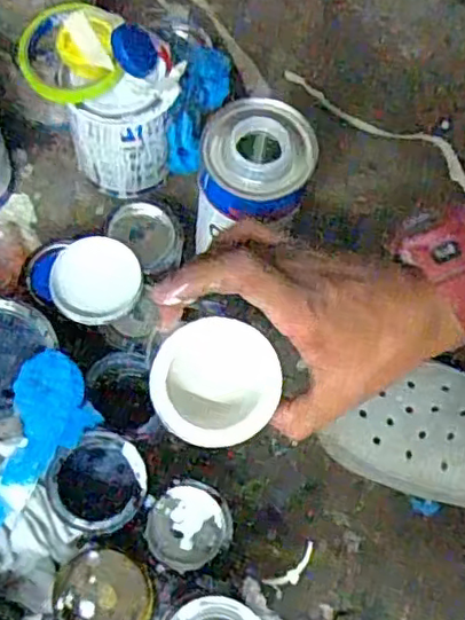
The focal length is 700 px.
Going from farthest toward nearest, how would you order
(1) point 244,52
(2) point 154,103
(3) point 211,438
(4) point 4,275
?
(1) point 244,52 → (4) point 4,275 → (2) point 154,103 → (3) point 211,438

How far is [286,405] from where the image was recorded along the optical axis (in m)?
0.42

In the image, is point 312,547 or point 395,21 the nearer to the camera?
point 312,547

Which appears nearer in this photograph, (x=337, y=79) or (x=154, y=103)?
(x=154, y=103)

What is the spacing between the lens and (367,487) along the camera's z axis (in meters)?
0.64

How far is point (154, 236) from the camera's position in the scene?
0.62m

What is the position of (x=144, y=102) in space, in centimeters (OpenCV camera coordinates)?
(-7.4, -17.5, 58.9)

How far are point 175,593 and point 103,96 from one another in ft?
1.39

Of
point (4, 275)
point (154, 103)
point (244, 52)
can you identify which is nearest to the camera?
point (154, 103)

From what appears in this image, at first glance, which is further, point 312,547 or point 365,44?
point 365,44

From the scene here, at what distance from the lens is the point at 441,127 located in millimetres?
786

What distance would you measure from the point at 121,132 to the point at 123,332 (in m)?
0.17

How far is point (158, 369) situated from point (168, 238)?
0.808 feet

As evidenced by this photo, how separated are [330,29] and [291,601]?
23.77 inches

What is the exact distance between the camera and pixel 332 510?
0.63 metres

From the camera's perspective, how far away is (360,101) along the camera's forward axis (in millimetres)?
787

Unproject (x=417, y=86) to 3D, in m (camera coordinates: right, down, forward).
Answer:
(0.203, -0.247, 0.792)

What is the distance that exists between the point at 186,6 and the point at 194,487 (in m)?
0.54

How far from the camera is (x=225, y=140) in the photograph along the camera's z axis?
1.668ft

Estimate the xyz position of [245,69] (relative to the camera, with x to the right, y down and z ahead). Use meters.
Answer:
(0.014, -0.267, 0.782)

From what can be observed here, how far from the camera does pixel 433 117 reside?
78.8cm

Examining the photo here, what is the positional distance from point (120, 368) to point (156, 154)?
210 mm

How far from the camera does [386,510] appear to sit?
636 millimetres
